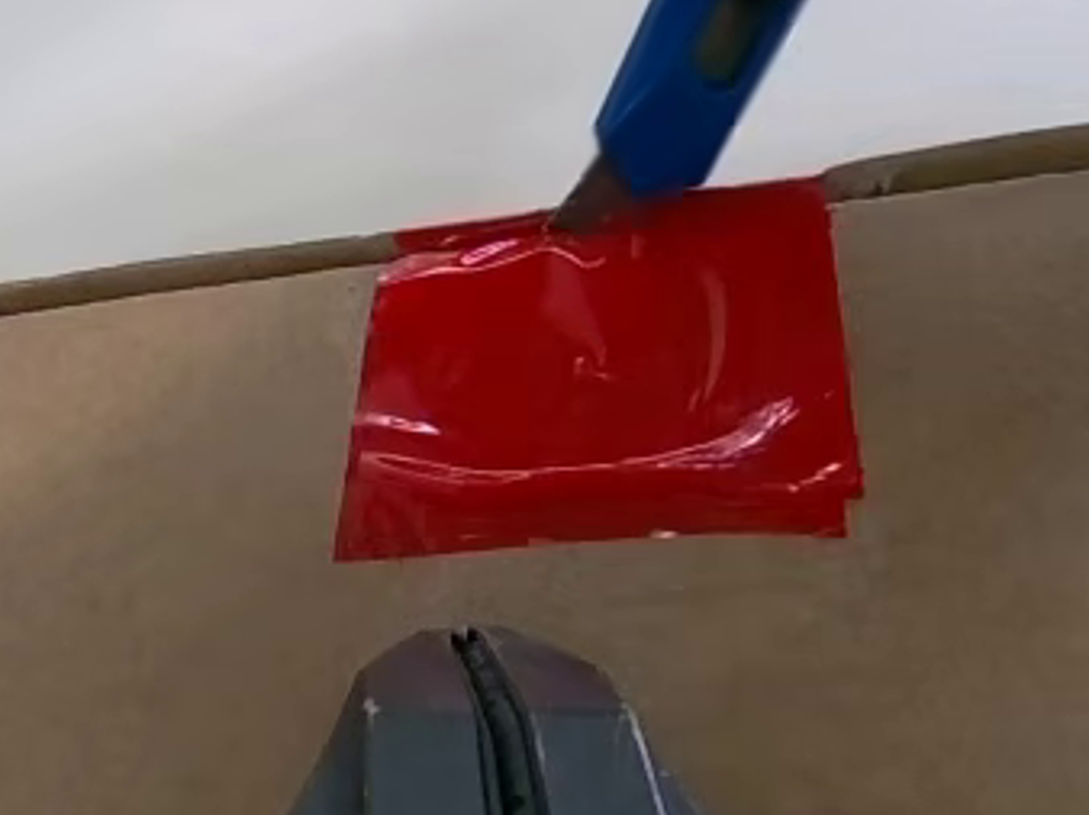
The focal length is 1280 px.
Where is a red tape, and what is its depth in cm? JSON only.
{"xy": [620, 381], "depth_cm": 11.9}
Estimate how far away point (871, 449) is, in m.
0.107
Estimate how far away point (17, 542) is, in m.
0.128
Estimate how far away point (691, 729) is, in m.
0.097
